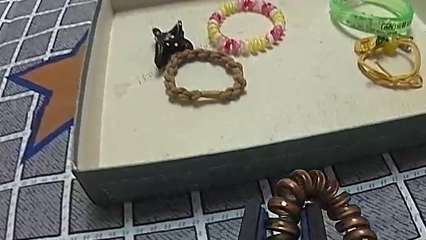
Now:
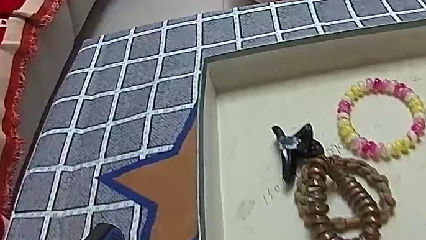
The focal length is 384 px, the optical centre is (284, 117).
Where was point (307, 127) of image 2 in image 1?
[178, 24]
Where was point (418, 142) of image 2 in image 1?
[275, 44]
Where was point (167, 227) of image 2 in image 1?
[58, 107]
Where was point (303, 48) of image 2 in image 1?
out of view
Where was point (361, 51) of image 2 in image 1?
out of view
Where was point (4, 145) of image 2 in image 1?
out of view
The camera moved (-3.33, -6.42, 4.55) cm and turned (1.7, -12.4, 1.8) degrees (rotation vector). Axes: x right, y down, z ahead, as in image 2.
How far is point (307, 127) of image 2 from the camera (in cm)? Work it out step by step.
Match in image 1: (178, 24)
Lens distortion: too large to triangulate
Estimated depth ~ 23.8 cm
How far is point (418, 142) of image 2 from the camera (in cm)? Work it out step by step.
Match in image 1: (275, 44)
Lens distortion: too large to triangulate
Estimated depth ~ 24.4 cm
